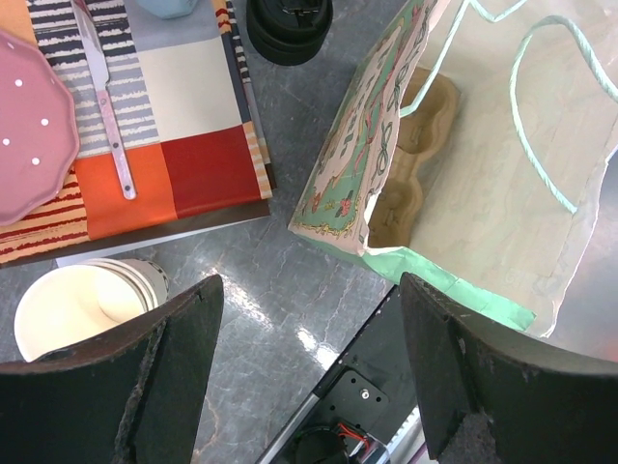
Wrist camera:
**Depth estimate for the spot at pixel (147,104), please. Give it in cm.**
40.5 cm

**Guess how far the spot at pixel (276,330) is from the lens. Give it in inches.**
17.4 in

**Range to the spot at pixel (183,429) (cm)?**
10.5 cm

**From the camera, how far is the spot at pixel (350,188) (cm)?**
23.1 cm

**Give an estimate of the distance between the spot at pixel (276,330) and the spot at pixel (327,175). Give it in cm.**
21.7 cm

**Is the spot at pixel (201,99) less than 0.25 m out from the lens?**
No

